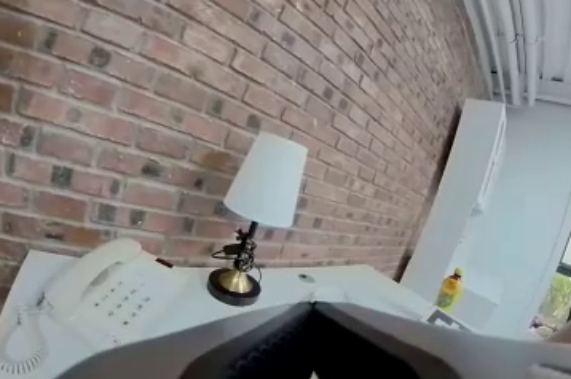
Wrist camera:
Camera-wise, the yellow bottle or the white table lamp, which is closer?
white table lamp

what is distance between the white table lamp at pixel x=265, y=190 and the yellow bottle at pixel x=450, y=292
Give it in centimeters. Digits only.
66.5

